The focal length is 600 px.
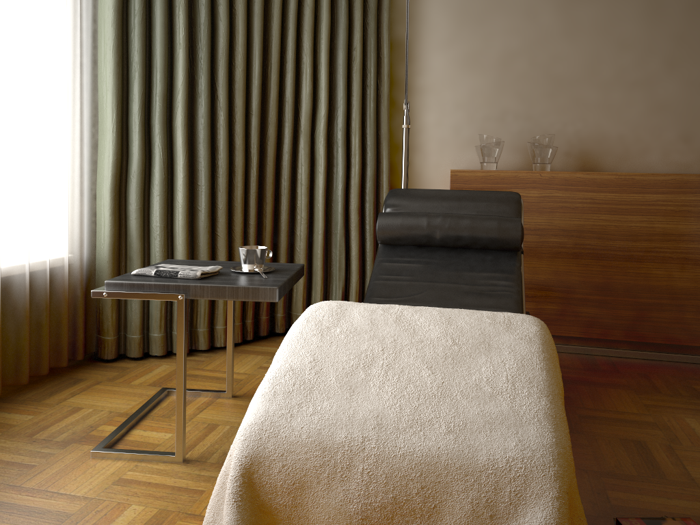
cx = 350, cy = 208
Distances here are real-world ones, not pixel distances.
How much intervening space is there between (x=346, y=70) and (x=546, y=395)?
2.36 meters

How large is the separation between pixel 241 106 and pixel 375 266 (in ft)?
3.57

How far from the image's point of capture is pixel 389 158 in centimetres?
359

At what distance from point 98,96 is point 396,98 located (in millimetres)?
1665

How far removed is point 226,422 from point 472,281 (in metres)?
1.00

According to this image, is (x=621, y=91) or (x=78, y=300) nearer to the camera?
(x=78, y=300)

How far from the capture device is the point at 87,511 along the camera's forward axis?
4.87 feet

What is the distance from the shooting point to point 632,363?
9.33ft

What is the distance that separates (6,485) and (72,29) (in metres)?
1.75

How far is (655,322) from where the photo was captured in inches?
114

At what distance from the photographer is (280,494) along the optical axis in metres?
1.08

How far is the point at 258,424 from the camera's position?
45.0 inches

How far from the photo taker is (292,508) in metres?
1.08

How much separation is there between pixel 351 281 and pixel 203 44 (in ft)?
4.69

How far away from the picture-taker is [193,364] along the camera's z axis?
2.68 meters

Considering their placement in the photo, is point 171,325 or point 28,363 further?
point 171,325

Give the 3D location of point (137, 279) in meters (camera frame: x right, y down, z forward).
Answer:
(-0.63, 0.21, 1.79)

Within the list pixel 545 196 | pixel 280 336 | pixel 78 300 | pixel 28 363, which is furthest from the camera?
pixel 280 336

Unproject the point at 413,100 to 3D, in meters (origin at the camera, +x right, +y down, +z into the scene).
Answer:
(0.37, -0.63, 3.55)

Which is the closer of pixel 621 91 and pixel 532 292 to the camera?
pixel 532 292

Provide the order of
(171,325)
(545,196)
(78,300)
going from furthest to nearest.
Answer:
(545,196) → (171,325) → (78,300)

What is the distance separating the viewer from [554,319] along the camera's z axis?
118 inches

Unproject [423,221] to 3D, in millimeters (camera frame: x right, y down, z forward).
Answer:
(287, 53, 2361)
